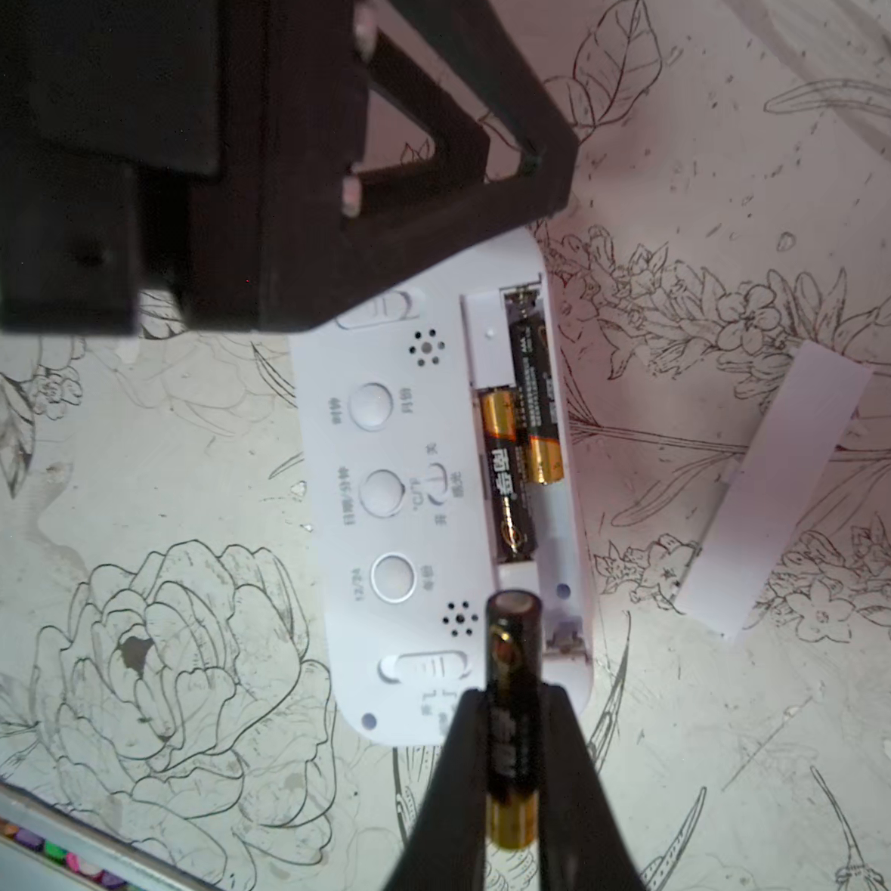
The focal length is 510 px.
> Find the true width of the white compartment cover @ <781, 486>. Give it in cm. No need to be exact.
roughly 3 cm
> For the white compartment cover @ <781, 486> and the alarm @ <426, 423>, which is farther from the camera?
the white compartment cover
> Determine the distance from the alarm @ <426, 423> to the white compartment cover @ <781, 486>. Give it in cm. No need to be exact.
roughly 12 cm
